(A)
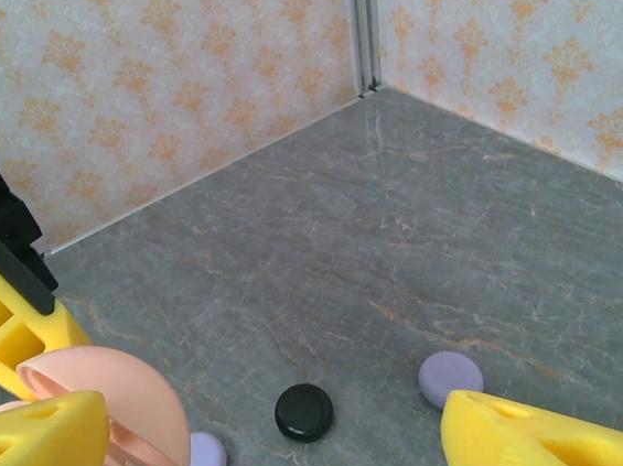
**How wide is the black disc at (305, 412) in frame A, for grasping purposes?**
about 4.8 centimetres

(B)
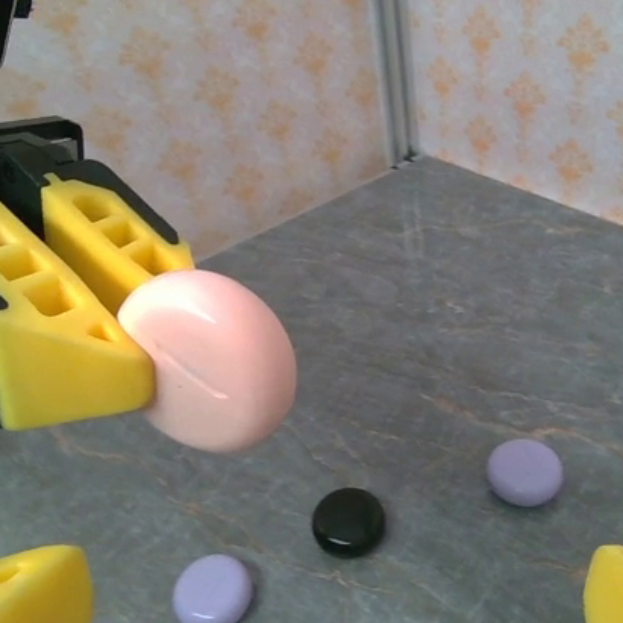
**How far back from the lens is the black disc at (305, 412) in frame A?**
about 35.2 centimetres

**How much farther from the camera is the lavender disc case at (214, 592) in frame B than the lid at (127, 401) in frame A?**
26.5 centimetres

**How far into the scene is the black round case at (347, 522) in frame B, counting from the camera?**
about 38.4 centimetres

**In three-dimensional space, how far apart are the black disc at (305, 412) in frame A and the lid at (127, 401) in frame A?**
about 27.8 centimetres

